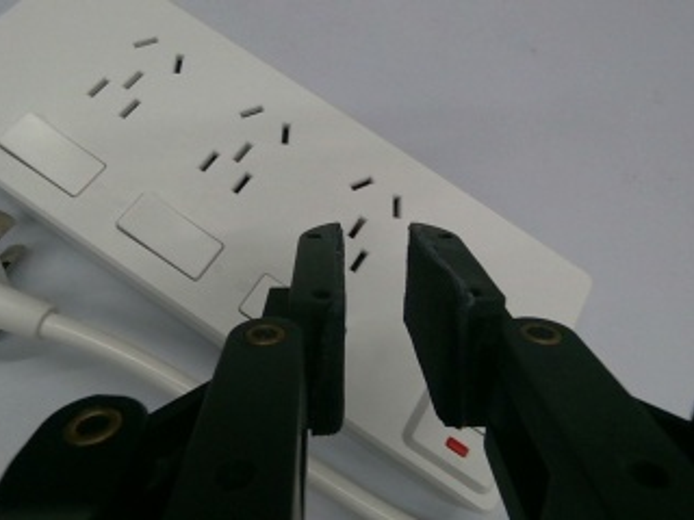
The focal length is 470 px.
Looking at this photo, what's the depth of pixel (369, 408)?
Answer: 13.1cm.
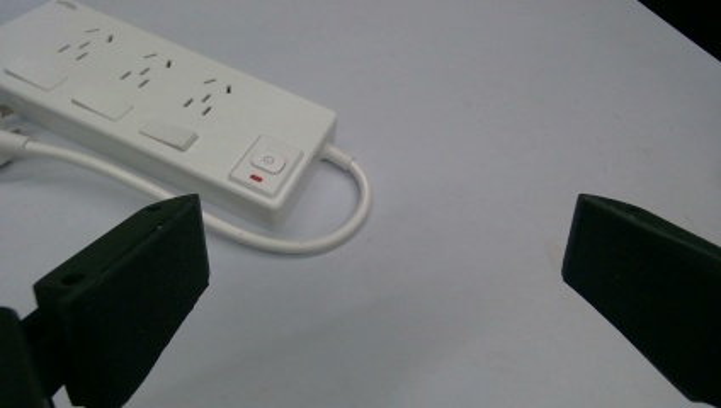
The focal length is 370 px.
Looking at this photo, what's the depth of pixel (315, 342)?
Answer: 18.3cm.
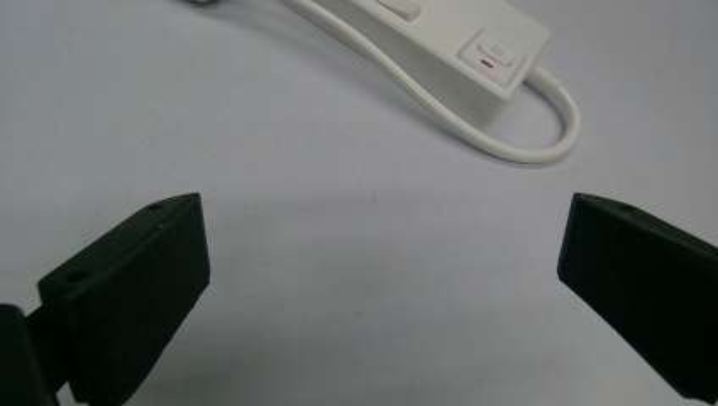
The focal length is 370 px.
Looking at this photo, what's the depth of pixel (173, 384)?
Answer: 10.2cm.
